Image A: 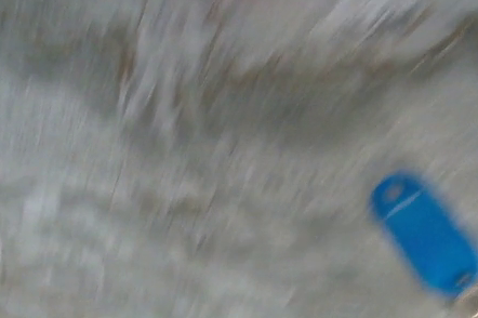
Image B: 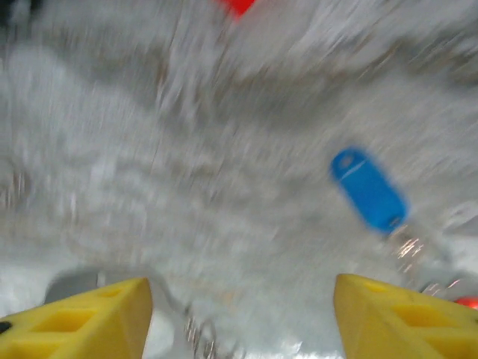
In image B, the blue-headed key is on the right.
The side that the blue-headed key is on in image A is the right.
